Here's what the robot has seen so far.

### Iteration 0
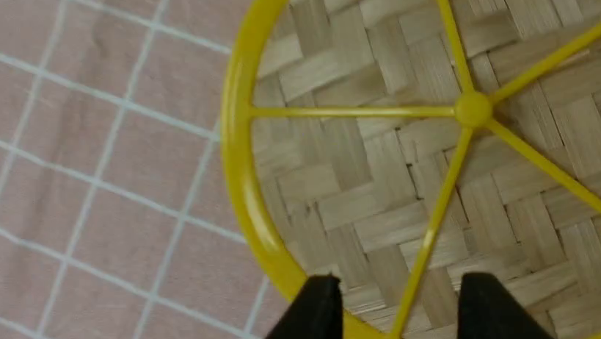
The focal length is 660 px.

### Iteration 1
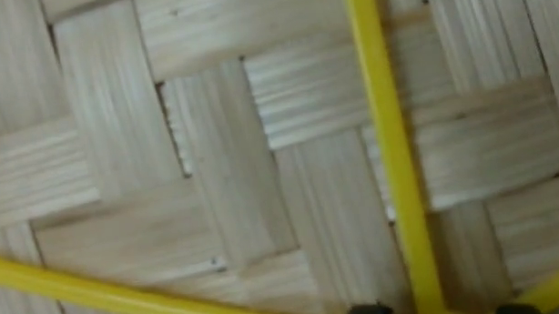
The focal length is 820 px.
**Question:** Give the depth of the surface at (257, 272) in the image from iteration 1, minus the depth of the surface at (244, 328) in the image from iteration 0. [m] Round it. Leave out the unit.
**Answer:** -0.19

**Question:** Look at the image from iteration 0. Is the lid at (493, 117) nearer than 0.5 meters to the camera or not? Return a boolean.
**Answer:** true

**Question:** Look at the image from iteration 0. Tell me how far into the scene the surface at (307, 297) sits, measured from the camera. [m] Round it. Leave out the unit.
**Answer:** 0.10

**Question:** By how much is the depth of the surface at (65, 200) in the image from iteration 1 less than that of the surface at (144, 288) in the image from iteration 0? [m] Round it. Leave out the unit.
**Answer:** 0.21

